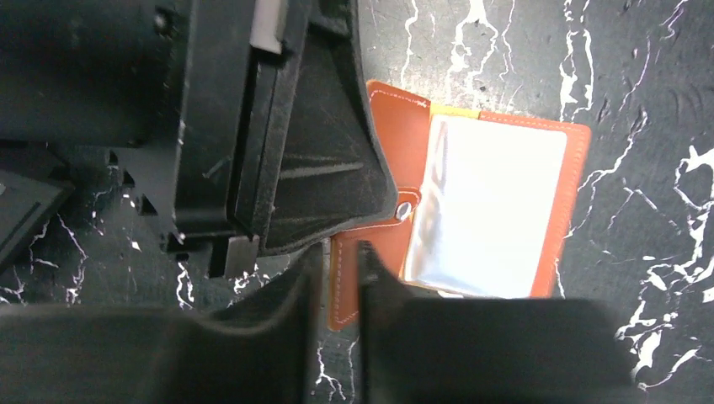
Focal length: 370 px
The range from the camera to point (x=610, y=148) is 21.4 cm.
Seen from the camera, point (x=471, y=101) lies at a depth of 21.6 cm.
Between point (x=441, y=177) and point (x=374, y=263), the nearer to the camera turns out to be point (x=374, y=263).
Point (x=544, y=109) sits 21.4 cm from the camera.
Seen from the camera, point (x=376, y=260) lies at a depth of 11.7 cm.
